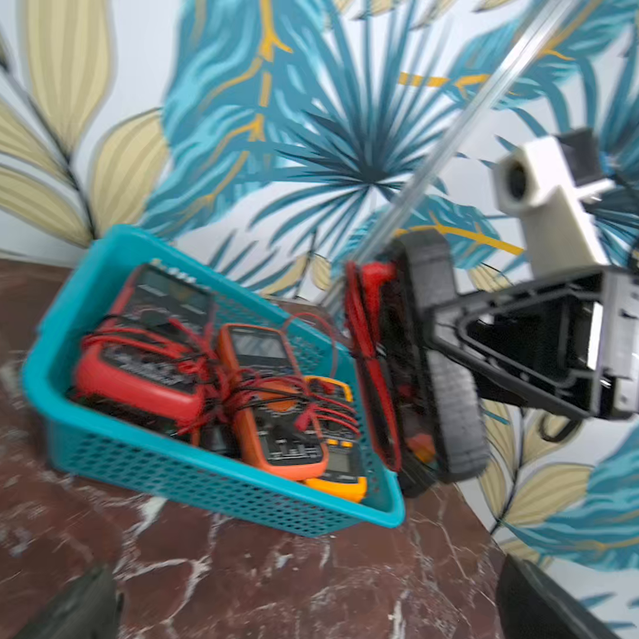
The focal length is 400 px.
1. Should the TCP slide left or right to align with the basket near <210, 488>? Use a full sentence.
Relative to the gripper, the basket near <210, 488> is on the left.
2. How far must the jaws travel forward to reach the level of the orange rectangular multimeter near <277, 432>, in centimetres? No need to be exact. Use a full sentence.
The remaining forward travel before the fingers are even with the orange rectangular multimeter near <277, 432> is 23 cm.
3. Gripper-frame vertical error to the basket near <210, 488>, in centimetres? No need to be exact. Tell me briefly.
The gripper should go 17 cm down.
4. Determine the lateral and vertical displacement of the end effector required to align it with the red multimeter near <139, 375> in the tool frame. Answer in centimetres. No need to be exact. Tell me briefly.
The gripper should go 12 cm left and 5 cm down.
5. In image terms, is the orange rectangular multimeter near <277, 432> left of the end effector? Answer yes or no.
yes
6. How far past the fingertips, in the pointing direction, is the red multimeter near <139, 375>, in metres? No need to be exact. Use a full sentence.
The remaining forward travel before the fingers are even with the red multimeter near <139, 375> is 0.18 m.
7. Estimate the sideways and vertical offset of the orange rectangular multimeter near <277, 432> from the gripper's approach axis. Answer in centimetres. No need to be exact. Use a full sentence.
It's 3 cm left and 14 cm down in the gripper's frame.
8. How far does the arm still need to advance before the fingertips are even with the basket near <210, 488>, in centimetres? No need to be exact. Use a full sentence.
The approach-axis offset between the TCP and the basket near <210, 488> is 20 cm.
